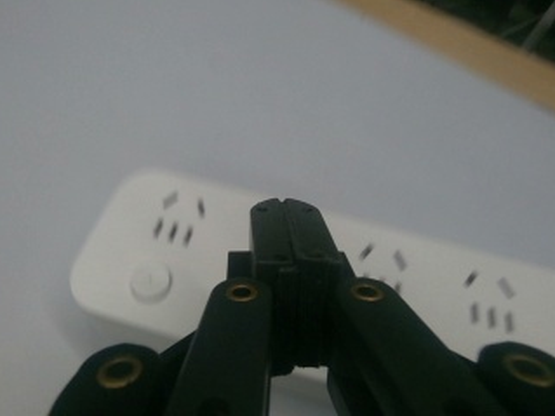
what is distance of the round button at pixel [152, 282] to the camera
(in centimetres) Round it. Roughly 12 cm.
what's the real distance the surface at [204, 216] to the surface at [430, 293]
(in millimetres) 87 mm or so.
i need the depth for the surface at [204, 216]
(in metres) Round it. Somewhere near 0.14 m.
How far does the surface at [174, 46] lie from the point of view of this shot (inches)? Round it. It's 10 in away.
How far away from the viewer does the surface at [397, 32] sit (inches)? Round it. 11 in from the camera.
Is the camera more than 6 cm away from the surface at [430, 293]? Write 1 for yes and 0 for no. 1
